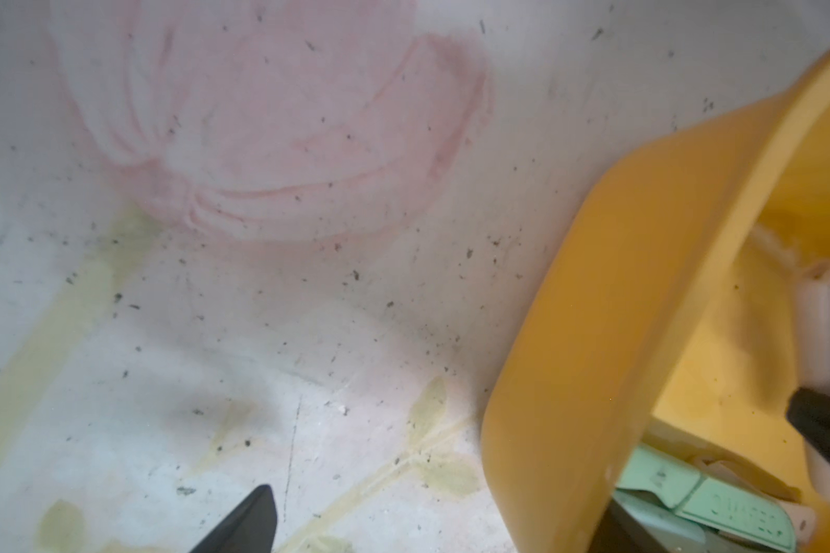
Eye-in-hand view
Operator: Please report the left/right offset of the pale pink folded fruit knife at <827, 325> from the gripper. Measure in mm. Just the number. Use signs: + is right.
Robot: 148
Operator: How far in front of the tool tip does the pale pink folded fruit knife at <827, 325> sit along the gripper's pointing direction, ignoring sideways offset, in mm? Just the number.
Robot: 51
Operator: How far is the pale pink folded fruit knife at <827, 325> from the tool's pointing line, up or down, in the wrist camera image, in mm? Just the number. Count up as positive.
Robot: 23
